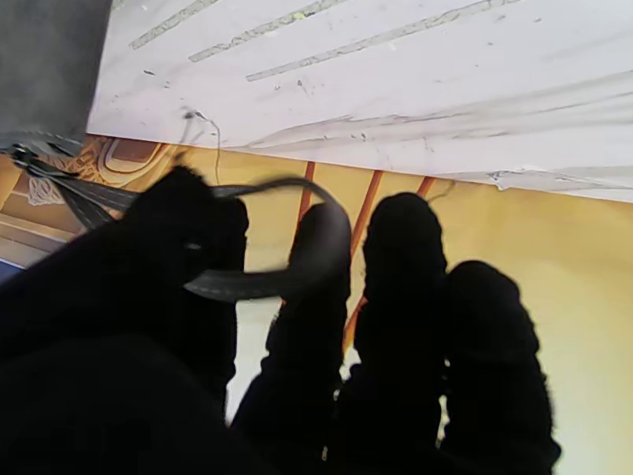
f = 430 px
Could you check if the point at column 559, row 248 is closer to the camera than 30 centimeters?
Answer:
No.
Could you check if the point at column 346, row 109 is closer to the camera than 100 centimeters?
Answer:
Yes.
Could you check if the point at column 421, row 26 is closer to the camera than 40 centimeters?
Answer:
Yes.
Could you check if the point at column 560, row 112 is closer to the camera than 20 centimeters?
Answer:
No.
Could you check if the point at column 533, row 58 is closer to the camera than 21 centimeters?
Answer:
No.
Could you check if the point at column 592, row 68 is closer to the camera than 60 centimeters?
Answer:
Yes.
